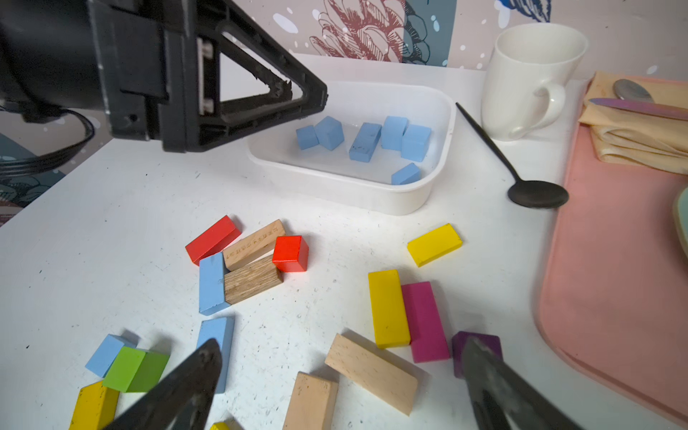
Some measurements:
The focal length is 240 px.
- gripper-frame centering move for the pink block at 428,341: 7 cm right / 9 cm down
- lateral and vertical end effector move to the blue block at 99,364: 24 cm left / 15 cm down
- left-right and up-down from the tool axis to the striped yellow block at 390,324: 4 cm right / 8 cm down
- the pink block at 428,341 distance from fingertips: 14 cm
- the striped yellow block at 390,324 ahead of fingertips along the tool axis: 8 cm
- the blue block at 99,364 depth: 24 cm
